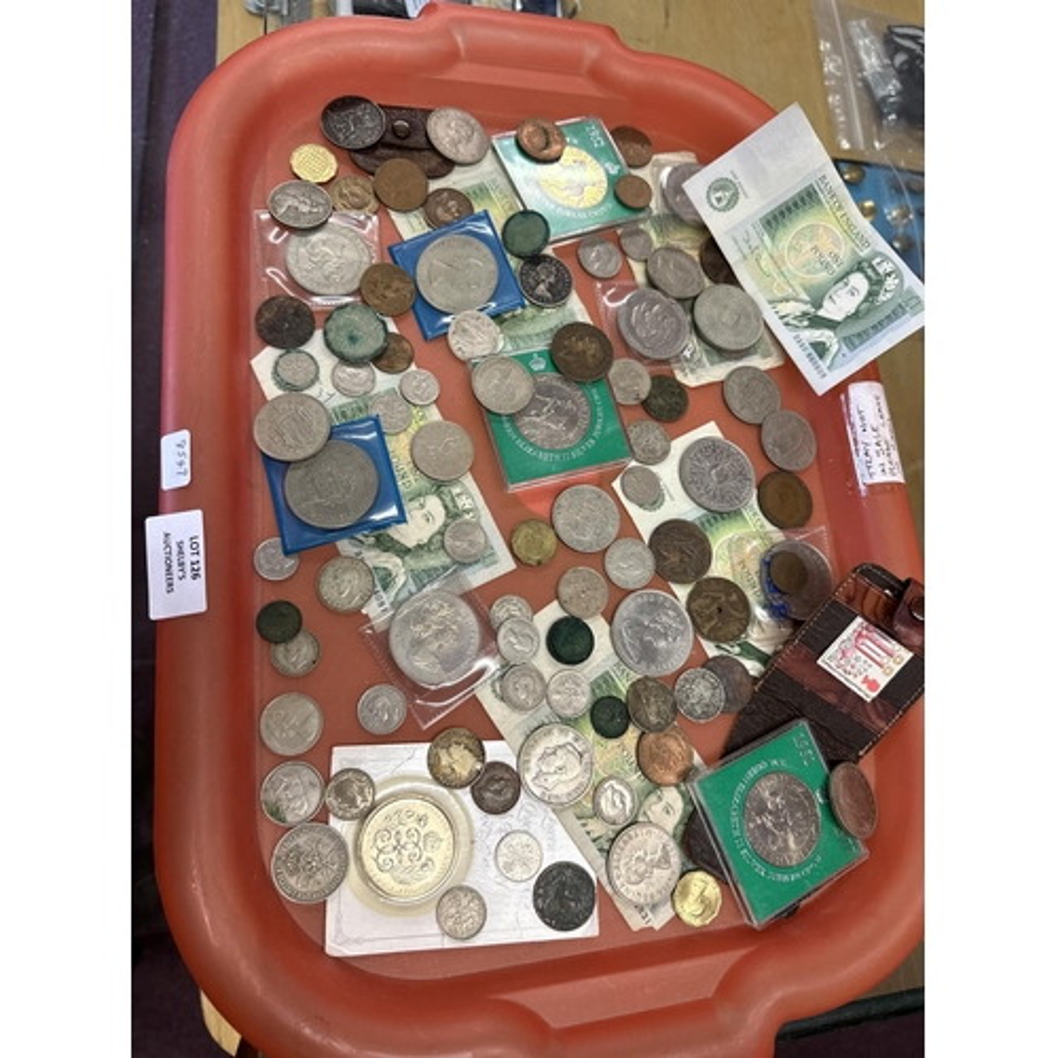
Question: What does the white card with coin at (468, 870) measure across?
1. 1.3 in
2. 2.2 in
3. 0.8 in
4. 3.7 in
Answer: 4

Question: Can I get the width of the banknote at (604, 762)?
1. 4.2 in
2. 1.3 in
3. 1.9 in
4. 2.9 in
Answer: 4

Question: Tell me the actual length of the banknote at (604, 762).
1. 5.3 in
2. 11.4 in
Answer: 1

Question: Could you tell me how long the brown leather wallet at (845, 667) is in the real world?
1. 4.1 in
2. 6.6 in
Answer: 1

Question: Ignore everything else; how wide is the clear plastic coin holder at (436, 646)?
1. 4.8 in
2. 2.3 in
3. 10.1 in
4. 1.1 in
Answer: 2

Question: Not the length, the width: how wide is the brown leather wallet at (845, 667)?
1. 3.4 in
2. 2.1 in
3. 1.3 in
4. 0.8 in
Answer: 2

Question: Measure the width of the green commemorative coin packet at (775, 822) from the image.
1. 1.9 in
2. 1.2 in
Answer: 1

